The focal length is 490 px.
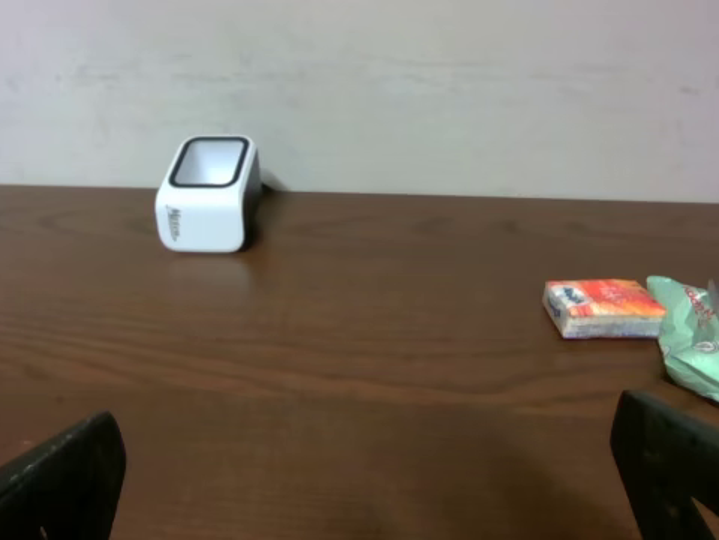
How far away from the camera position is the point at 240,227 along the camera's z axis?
1.543ft

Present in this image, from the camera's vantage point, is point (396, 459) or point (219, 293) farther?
point (219, 293)

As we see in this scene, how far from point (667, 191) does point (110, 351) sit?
0.612 m

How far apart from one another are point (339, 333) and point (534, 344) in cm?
14.9

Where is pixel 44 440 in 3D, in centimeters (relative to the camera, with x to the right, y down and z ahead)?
(-19.5, 10.5, 29.7)

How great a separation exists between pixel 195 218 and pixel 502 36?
1.198 feet

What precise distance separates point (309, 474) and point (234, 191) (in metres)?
0.283

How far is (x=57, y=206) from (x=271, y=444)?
18.92 inches

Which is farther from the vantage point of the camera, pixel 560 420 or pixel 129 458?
pixel 560 420

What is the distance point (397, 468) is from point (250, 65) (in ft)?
1.513

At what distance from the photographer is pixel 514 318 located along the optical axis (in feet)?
1.296

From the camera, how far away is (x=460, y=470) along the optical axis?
0.278m

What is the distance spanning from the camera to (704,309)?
1.141ft

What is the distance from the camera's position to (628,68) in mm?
508

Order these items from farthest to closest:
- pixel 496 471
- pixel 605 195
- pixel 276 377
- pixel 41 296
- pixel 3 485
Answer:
1. pixel 605 195
2. pixel 41 296
3. pixel 276 377
4. pixel 496 471
5. pixel 3 485

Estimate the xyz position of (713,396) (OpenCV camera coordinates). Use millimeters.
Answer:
(226, 81, 310)

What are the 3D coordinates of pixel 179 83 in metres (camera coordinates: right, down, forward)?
(-0.213, -0.220, 0.567)

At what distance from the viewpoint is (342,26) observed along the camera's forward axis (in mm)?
515

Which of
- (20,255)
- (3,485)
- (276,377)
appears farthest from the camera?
(20,255)

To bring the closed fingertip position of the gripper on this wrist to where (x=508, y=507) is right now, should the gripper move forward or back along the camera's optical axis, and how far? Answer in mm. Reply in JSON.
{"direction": "forward", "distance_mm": 163}

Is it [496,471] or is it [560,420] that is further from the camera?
[560,420]

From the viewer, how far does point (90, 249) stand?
50.2cm

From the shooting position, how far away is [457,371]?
1.132 ft

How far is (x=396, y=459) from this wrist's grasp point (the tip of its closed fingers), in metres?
0.205

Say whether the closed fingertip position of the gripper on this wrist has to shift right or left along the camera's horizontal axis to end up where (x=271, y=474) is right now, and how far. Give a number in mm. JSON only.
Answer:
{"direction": "left", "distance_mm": 49}

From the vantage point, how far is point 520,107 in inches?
21.24

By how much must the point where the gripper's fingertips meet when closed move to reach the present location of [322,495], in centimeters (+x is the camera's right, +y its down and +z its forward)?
(-1.9, 8.9, 17.0)
